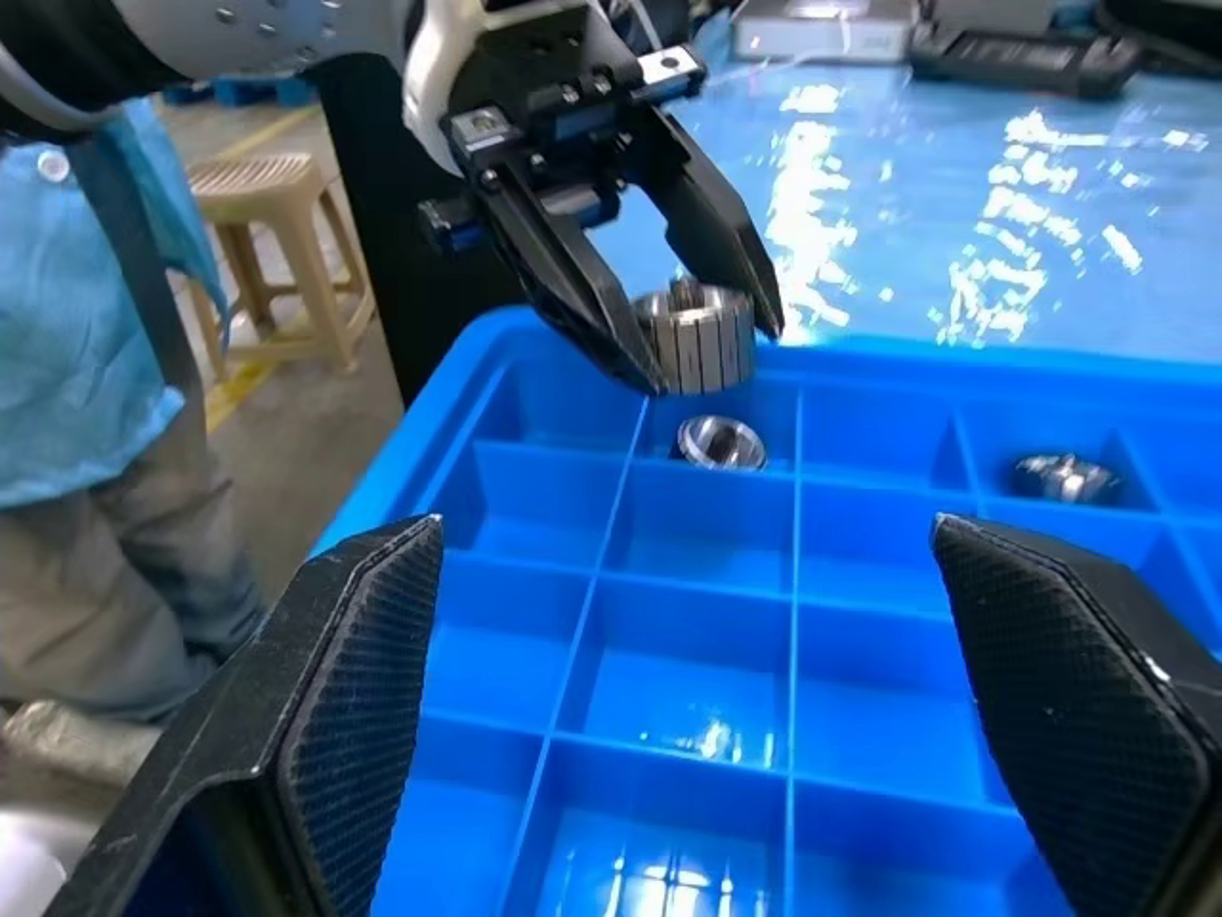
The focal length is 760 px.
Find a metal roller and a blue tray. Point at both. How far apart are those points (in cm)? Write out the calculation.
Metal roller: pixel (697, 325), depth ≈ 19.1 cm
Blue tray: pixel (697, 702), depth ≈ 20.9 cm
Gap in the image plane ≈ 10.1 cm
Depth gap = 20.9 - 19.1 = 1.8 cm
Straight-line distance = √(gap in the image plane² + depth gap²) = √(10.1² + 1.8²) = 10.3 cm
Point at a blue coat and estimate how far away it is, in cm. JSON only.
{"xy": [86, 402], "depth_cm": 63.7}
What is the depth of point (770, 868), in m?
0.171
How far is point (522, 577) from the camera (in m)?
0.214
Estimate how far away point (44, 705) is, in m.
0.883
